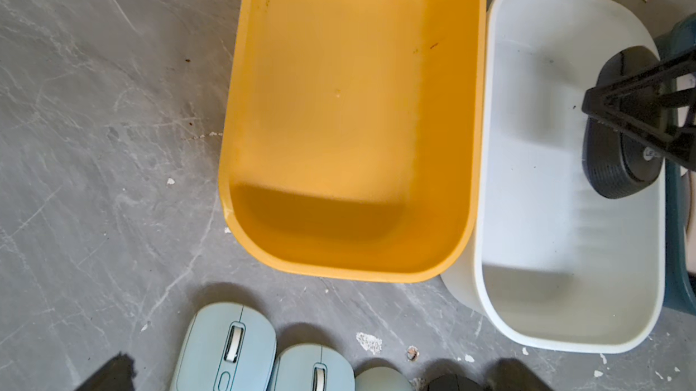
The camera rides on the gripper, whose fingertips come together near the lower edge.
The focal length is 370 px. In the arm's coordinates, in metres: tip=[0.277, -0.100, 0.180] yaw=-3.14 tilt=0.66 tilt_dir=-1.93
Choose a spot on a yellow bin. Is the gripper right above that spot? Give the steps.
Yellow bin: at (351, 155)
Going straight down, the gripper lands at: (242, 280)
Error right in the image ≈ 0.081 m
Error up in the image ≈ 0.086 m
Image right, in the arm's axes = (cos(yaw), sin(yaw)) = (cos(-3.14), sin(-3.14)) = (-1.000, -0.002)
Image up, in the arm's axes = (-sin(yaw), cos(yaw)) = (0.002, -1.000)
Move = error right × image right + error up × image up = 0.081 × (-1.000, -0.002) + 0.086 × (0.002, -1.000) = (-0.081, -0.086) m
New position = tip + move = (0.277, -0.100) + (-0.081, -0.086) = (0.196, -0.186) m
Distance to move = √((-0.081)² + (-0.086)²) = 0.118 m
Lined up (within 0.02 m)? 0.118 ≥ 0.02, so no
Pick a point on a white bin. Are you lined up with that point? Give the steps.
White bin: at (556, 269)
Going straight down, the gripper lands at: (242, 280)
Error right in the image ≈ 0.269 m
Error up in the image ≈ 0.000 m
Image right, in the arm's axes = (cos(yaw), sin(yaw)) = (cos(-3.14), sin(-3.14)) = (-1.000, -0.002)
Image up, in the arm's axes = (-sin(yaw), cos(yaw)) = (0.002, -1.000)
Move = error right × image right + error up × image up = 0.269 × (-1.000, -0.002) + 0.000 × (0.002, -1.000) = (-0.269, -0.001) m
New position = tip + move = (0.277, -0.100) + (-0.269, -0.001) = (0.008, -0.101) m
Distance to move = √((-0.269)² + (-0.001)²) = 0.269 m
Lined up (within 0.02 m)? 0.269 ≥ 0.02, so no
